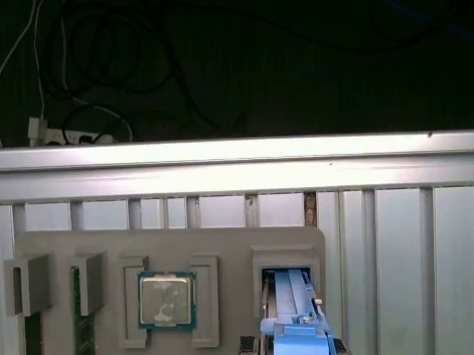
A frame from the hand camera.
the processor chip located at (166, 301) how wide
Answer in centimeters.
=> 3.6 cm
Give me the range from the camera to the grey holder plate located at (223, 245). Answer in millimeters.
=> 262 mm
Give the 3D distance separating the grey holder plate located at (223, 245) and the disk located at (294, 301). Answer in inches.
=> 3.9 in
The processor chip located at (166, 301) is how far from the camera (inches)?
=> 9.9 in
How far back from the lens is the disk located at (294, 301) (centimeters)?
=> 17.4 cm
